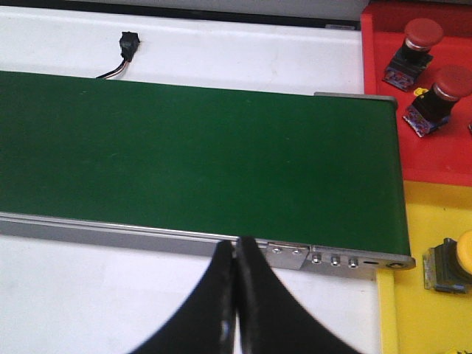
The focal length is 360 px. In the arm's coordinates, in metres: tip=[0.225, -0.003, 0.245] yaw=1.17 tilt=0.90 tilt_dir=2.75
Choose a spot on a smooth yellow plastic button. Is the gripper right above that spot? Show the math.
Smooth yellow plastic button: at (464, 243)
Where the gripper would land: (248, 334)
Offset right in the image ≈ 0.165 m
Offset up in the image ≈ 0.059 m
Image right, in the arm's axes = (cos(yaw), sin(yaw)) = (cos(1.17), sin(1.17)) = (0.390, 0.921)
Image up, in the arm's axes = (-sin(yaw), cos(yaw)) = (-0.921, 0.390)
Move = offset right * image right + offset up * image up = 0.165 * (0.390, 0.921) + 0.059 * (-0.921, 0.390) = (0.010, 0.175) m
New position = tip + move = (0.225, -0.003) + (0.010, 0.175) = (0.235, 0.172) m
Length of the move = sqrt(0.010^2 + 0.175^2) = 0.175 m
Lined up (within 0.02 m)? 0.175 >= 0.02, so no
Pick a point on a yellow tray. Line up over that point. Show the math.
Yellow tray: at (423, 321)
Where the gripper would land: (248, 334)
Offset right in the image ≈ 0.153 m
Offset up in the image ≈ 0.016 m
Image right, in the arm's axes = (cos(yaw), sin(yaw)) = (cos(1.17), sin(1.17)) = (0.390, 0.921)
Image up, in the arm's axes = (-sin(yaw), cos(yaw)) = (-0.921, 0.390)
Move = offset right * image right + offset up * image up = 0.153 * (0.390, 0.921) + 0.016 * (-0.921, 0.390) = (0.045, 0.147) m
New position = tip + move = (0.225, -0.003) + (0.045, 0.147) = (0.270, 0.144) m
Length of the move = sqrt(0.045^2 + 0.147^2) = 0.154 m
Already lined up (within 0.02 m)? 0.154 >= 0.02, so no
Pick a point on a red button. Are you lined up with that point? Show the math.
Red button: at (425, 32)
Where the gripper would land: (248, 334)
Offset right in the image ≈ 0.193 m
Offset up in the image ≈ 0.278 m
Image right, in the arm's axes = (cos(yaw), sin(yaw)) = (cos(1.17), sin(1.17)) = (0.390, 0.921)
Image up, in the arm's axes = (-sin(yaw), cos(yaw)) = (-0.921, 0.390)
Move = offset right * image right + offset up * image up = 0.193 * (0.390, 0.921) + 0.278 * (-0.921, 0.390) = (-0.181, 0.286) m
New position = tip + move = (0.225, -0.003) + (-0.181, 0.286) = (0.044, 0.283) m
Length of the move = sqrt((-0.181)^2 + 0.286^2) = 0.338 m
Lined up (within 0.02 m)? 0.338 >= 0.02, so no
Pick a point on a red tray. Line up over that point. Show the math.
Red tray: at (438, 158)
Where the gripper would land: (248, 334)
Offset right in the image ≈ 0.210 m
Offset up in the image ≈ 0.177 m
Image right, in the arm's axes = (cos(yaw), sin(yaw)) = (cos(1.17), sin(1.17)) = (0.390, 0.921)
Image up, in the arm's axes = (-sin(yaw), cos(yaw)) = (-0.921, 0.390)
Move = offset right * image right + offset up * image up = 0.210 * (0.390, 0.921) + 0.177 * (-0.921, 0.390) = (-0.081, 0.262) m
New position = tip + move = (0.225, -0.003) + (-0.081, 0.262) = (0.144, 0.259) m
Length of the move = sqrt((-0.081)^2 + 0.262^2) = 0.274 m
Already lined up (within 0.02 m)? 0.274 >= 0.02, so no
